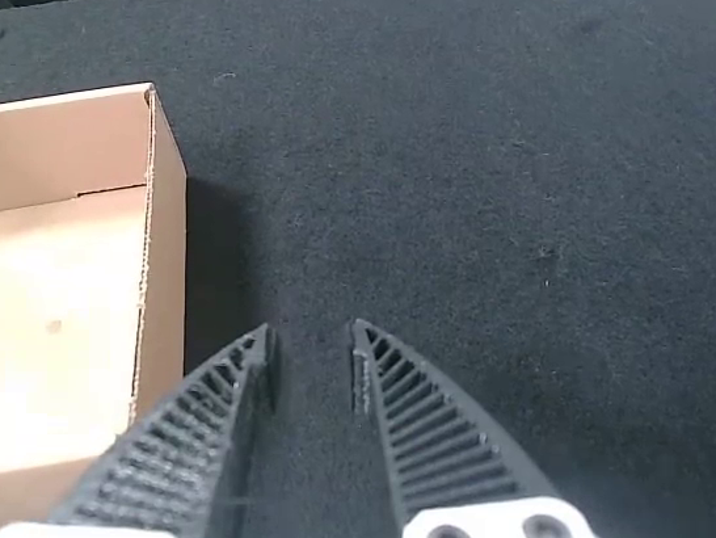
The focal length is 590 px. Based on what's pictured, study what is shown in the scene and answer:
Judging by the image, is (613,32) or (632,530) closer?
(632,530)

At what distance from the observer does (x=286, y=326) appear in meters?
0.231

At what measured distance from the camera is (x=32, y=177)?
0.861ft

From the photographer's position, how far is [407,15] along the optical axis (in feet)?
1.127

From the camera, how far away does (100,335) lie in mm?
234

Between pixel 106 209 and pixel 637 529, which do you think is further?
pixel 106 209

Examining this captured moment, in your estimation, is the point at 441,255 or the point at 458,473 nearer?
the point at 458,473

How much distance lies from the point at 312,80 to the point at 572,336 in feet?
0.615

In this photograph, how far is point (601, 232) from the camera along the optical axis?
9.72 inches

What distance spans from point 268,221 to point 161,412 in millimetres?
166

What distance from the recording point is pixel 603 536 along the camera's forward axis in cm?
18.4

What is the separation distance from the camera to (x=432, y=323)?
0.748ft

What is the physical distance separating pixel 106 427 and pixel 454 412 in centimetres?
15.3

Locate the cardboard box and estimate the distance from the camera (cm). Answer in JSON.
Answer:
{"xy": [163, 213], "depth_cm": 22.3}

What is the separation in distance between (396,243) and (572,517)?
17.1 cm

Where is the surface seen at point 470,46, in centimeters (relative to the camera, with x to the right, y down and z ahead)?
(6.0, -12.0, 32.3)

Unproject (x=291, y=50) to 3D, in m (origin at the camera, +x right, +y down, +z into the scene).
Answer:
(-0.037, -0.123, 0.333)

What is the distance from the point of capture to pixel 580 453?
19.8 centimetres
